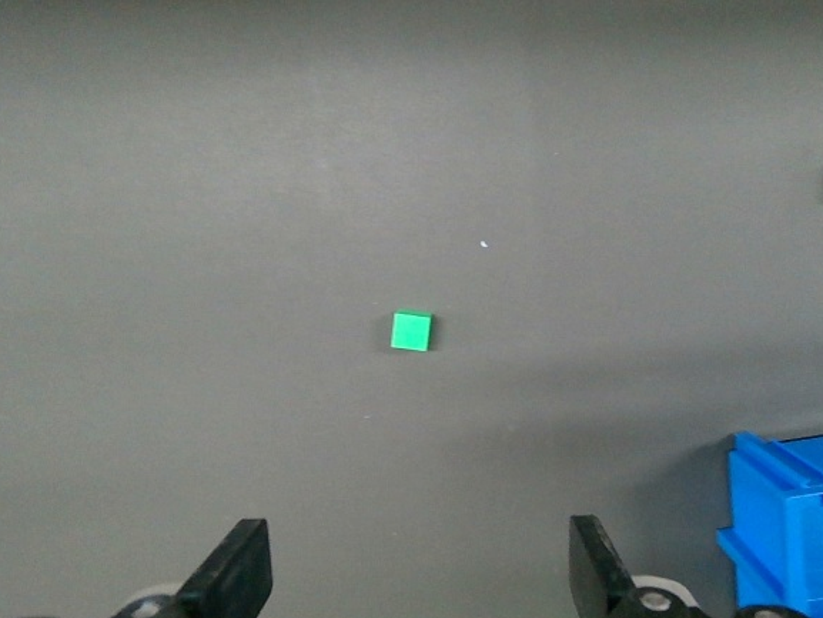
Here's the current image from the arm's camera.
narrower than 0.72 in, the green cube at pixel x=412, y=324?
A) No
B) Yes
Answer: A)
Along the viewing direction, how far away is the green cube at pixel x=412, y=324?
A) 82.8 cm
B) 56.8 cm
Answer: B)
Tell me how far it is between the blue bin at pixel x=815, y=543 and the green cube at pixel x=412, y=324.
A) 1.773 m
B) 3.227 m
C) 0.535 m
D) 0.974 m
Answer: C)
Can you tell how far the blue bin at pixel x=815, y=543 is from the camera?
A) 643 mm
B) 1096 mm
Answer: A)
